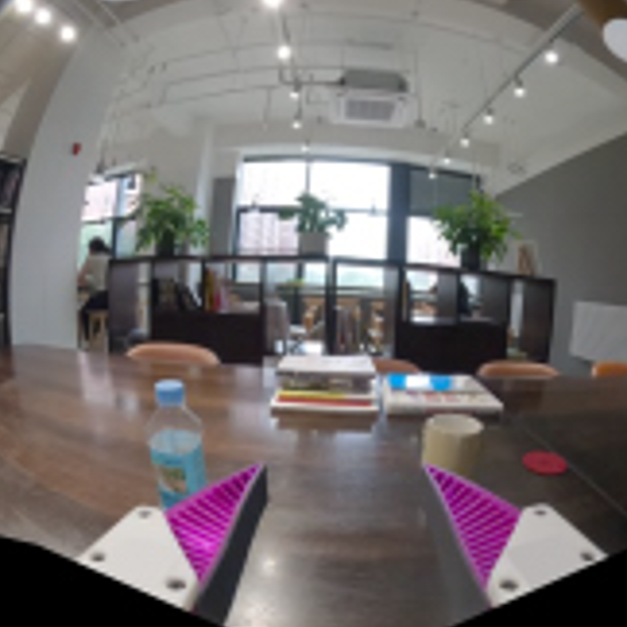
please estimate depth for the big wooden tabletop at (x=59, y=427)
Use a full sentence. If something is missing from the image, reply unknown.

The distance from the camera to the big wooden tabletop at (x=59, y=427) is 1.6 ft.

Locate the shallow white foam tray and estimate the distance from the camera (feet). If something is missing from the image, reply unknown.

unknown

